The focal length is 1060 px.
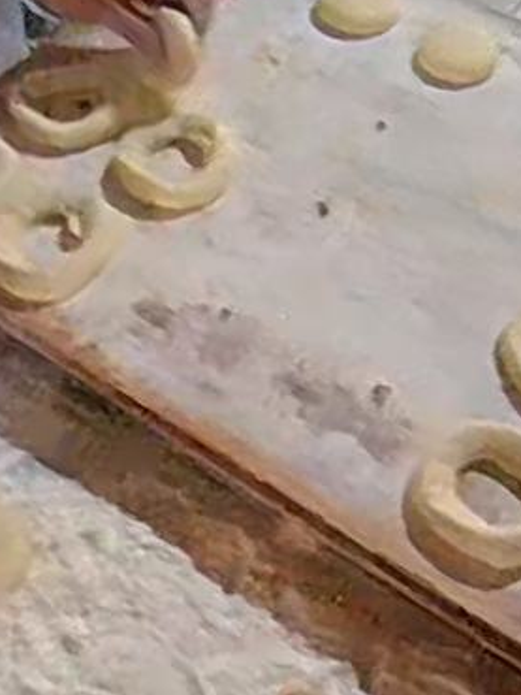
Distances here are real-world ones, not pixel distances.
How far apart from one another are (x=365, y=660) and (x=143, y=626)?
112 mm

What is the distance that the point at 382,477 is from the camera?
22.01 inches

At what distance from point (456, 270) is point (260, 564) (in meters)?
0.206

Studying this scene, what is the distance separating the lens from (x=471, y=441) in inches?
22.33

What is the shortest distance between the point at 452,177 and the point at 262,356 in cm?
19.0

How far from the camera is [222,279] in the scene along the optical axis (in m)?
0.652

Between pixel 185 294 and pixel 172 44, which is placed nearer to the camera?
pixel 185 294

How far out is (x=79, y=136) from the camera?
0.717 meters

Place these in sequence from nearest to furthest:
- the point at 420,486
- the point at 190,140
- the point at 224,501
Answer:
the point at 420,486 < the point at 224,501 < the point at 190,140

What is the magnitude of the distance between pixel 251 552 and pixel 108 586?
0.241ft

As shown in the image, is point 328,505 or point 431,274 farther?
point 431,274

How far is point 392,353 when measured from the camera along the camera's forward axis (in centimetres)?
61.2

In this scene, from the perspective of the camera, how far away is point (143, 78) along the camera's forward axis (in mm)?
732

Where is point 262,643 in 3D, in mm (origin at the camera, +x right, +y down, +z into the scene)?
(3, 145, 568)

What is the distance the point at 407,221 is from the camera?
681 millimetres

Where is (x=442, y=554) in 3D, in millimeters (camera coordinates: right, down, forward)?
(90, 100, 534)

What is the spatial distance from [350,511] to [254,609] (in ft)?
0.239

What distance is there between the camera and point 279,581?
1.909ft

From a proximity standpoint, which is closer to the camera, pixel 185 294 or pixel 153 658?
pixel 153 658

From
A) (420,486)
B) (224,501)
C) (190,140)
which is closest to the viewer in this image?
(420,486)

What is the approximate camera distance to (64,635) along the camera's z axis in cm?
57.0

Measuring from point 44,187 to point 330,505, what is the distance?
28.5 cm

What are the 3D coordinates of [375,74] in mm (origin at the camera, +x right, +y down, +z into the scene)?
(82, -198, 756)
